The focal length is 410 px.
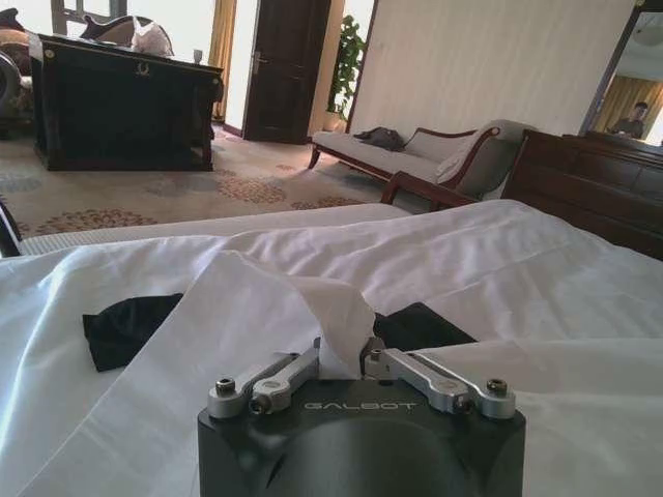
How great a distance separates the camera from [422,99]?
3869 mm

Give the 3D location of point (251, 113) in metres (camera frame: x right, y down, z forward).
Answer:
(-0.869, -1.594, 4.679)

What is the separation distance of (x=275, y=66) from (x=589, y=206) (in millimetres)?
3541

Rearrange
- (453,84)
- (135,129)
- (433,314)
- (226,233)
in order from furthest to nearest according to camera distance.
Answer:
(453,84) > (135,129) > (226,233) > (433,314)

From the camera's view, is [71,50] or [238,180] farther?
[238,180]

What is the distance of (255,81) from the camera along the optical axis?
4.545 meters

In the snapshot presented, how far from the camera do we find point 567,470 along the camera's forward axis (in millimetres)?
266

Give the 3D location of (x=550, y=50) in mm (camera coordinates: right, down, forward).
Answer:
(1690, -1519, 3035)

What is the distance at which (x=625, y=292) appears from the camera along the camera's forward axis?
903mm

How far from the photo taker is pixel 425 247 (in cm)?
93.6

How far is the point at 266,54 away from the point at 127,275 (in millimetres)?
4524

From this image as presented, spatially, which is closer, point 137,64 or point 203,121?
point 137,64

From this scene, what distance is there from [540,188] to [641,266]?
1.847m

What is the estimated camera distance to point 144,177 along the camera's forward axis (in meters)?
2.872

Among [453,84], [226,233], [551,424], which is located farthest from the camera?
[453,84]

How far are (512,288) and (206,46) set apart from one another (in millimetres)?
5273

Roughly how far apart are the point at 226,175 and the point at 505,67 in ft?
7.984

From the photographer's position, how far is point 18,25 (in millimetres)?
3562

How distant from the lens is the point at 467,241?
1016 millimetres

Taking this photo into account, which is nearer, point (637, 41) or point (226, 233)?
point (226, 233)

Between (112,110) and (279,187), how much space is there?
1314 millimetres

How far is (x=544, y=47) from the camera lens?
306.1cm

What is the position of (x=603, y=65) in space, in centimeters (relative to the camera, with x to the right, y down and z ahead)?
(193.8, -130.0, 281.6)
